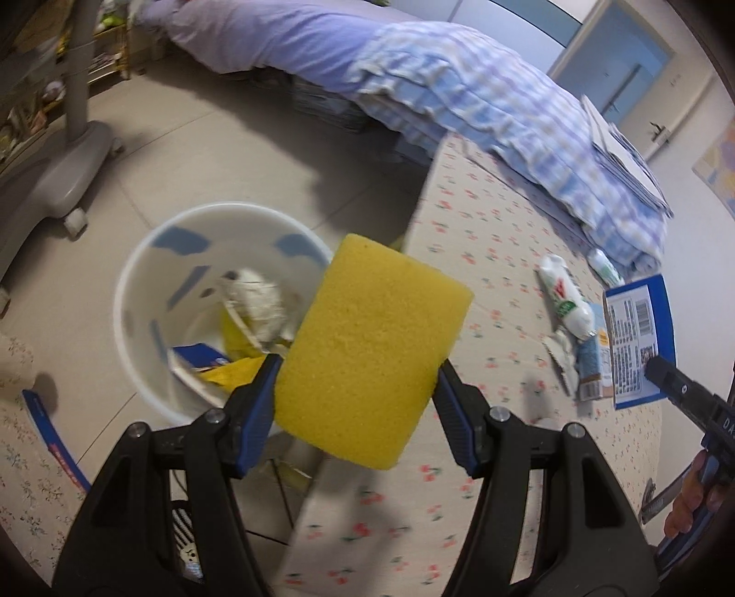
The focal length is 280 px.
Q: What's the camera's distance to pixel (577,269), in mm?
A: 360 mm.
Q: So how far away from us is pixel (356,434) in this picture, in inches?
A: I'd say 3.8 in.
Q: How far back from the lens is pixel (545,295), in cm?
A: Its depth is about 29.3 cm.
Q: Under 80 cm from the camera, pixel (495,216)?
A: Yes
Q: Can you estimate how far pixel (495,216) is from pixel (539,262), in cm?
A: Just about 8.6 cm.
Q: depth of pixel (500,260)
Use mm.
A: Approximately 288 mm.
